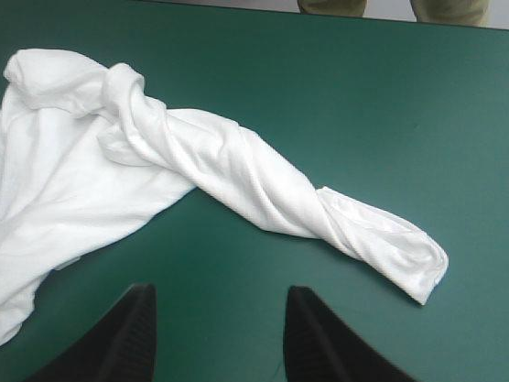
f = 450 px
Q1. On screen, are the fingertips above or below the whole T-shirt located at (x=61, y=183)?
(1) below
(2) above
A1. 1

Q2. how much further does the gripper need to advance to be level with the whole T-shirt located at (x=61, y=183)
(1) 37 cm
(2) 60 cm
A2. 1

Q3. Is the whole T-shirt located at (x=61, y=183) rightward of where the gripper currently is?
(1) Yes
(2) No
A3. 2

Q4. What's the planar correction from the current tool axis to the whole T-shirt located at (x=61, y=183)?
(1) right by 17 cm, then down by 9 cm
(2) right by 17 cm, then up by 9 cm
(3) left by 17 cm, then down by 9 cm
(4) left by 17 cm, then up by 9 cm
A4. 3

